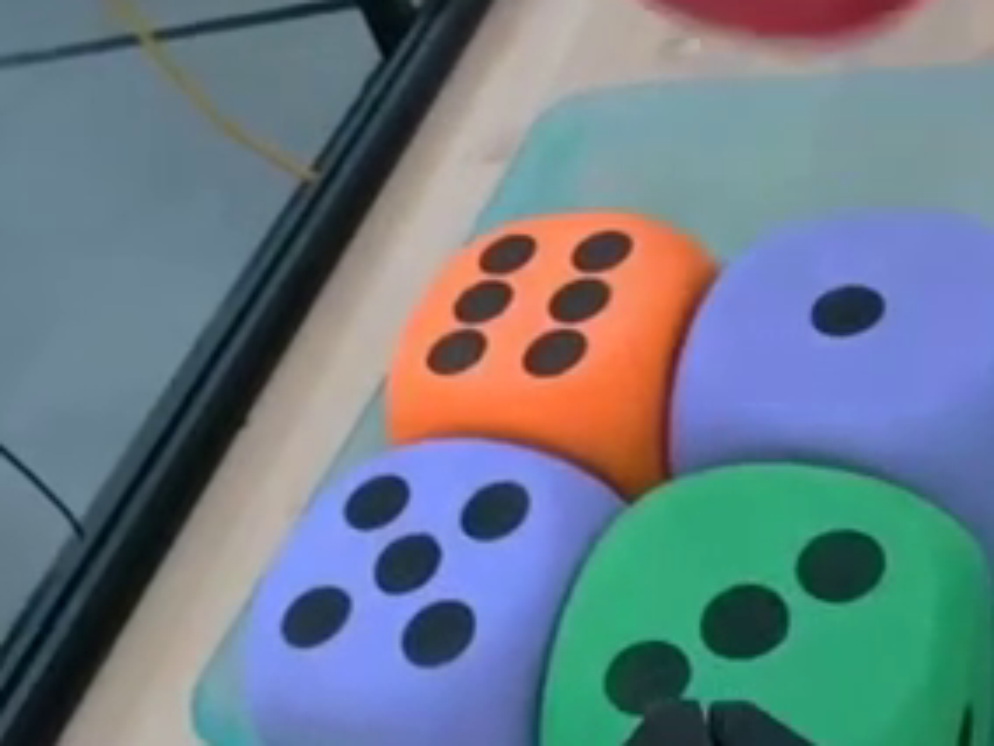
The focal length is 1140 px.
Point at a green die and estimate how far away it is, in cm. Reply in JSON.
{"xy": [778, 586], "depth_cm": 21.6}
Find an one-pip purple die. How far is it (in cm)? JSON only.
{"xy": [873, 351], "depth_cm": 24.9}
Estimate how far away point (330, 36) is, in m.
2.590
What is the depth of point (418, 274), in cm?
46.2
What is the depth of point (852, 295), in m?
0.262
